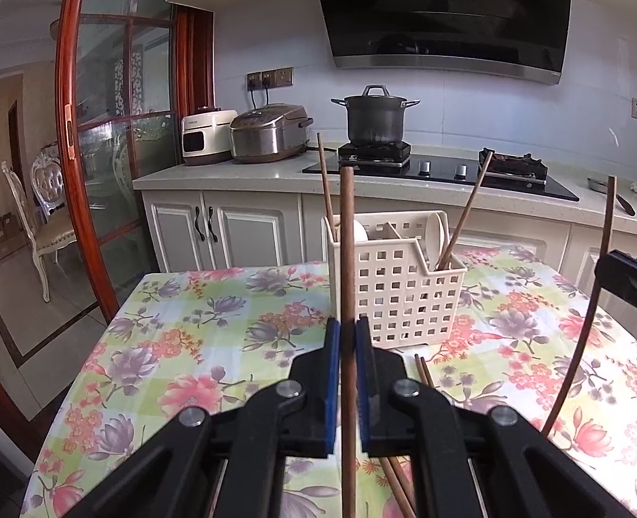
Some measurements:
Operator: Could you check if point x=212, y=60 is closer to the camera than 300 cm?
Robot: Yes.
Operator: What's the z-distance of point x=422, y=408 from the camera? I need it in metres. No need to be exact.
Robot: 0.07 m.
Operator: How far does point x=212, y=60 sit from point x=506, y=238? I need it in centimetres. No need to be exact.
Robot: 161 cm.
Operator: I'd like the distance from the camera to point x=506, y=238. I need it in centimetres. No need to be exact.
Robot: 69 cm.
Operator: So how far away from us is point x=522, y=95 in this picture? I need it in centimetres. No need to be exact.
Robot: 93 cm.
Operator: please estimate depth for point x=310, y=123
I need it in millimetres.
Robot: 1230 mm.
